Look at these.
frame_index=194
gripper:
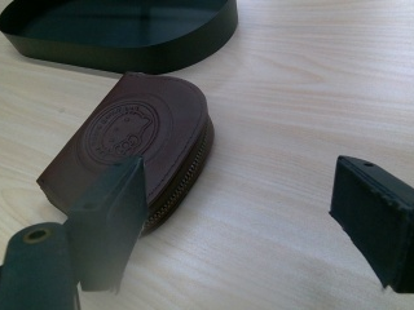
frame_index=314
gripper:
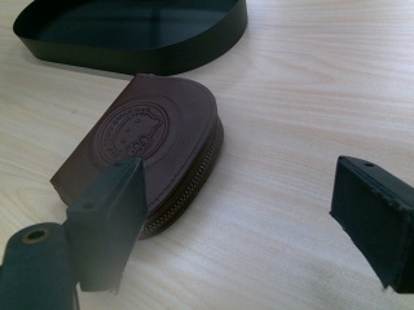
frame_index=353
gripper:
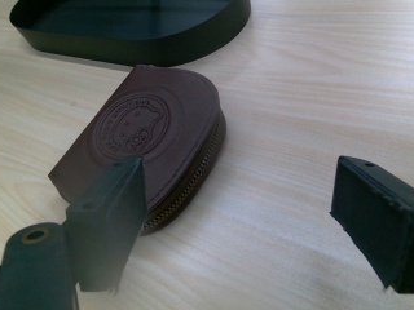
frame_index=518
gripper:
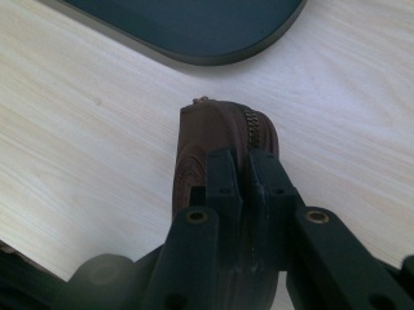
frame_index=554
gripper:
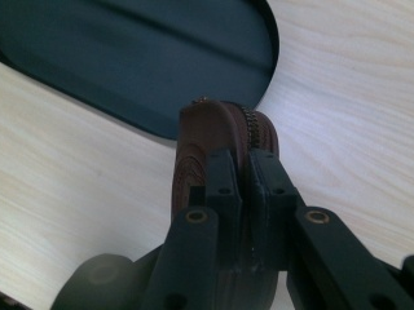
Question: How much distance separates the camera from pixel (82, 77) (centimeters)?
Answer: Pixel (82, 77) sits 27.0 centimeters from the camera.

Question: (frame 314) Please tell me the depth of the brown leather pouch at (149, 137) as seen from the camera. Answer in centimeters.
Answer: The estimated depth of the brown leather pouch at (149, 137) from the camera is 17.1 centimeters.

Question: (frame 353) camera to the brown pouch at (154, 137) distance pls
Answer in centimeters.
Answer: Relative to the camera, the brown pouch at (154, 137) sits at a depth of 16.4 centimeters.

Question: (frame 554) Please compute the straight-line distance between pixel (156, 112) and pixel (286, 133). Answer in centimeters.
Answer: Straight-line distance, pixel (156, 112) to pixel (286, 133): 11.9 centimeters.

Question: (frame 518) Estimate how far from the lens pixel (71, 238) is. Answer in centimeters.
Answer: Looking through the camera, pixel (71, 238) is about 24.1 centimeters away.

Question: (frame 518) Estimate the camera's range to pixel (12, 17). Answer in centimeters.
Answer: Pixel (12, 17) sits 23.5 centimeters from the camera.

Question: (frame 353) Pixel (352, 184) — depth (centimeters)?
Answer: Pixel (352, 184) has a depth from the camera of 8.4 centimeters.

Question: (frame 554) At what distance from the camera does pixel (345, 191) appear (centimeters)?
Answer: The depth of pixel (345, 191) is 24.5 centimeters.

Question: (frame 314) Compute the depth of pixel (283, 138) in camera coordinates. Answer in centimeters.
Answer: Pixel (283, 138) sits 18.6 centimeters from the camera.

